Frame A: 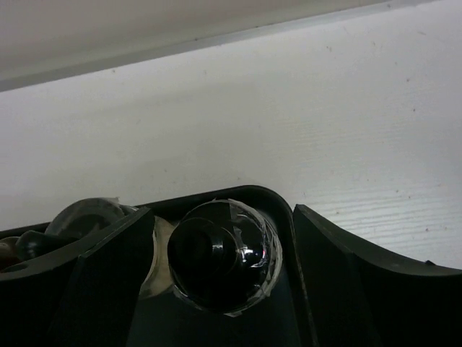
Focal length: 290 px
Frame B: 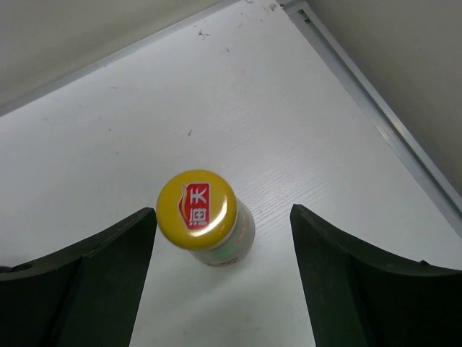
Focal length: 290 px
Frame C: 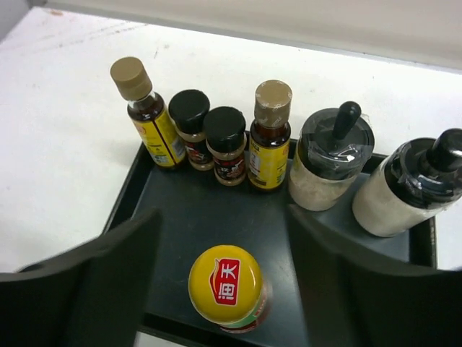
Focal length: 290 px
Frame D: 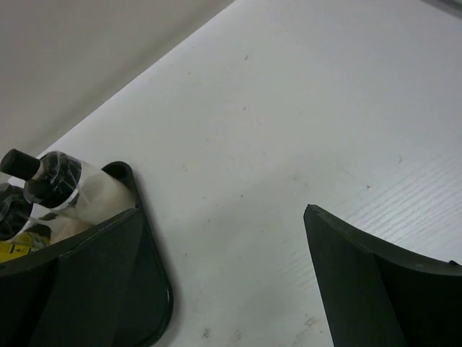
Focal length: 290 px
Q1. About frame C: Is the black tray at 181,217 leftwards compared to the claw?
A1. yes

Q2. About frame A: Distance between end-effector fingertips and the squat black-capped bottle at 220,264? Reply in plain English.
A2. From the fingertips, the distance to the squat black-capped bottle at 220,264 comes to 0.033 metres.

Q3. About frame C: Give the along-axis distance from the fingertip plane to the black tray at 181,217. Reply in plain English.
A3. Along the gripper's pointing direction, the black tray at 181,217 lies ahead of the fingertips by 0.098 metres.

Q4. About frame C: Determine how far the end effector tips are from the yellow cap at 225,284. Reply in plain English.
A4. The gap between the jaw tips and the yellow cap at 225,284 is about 0.039 metres.

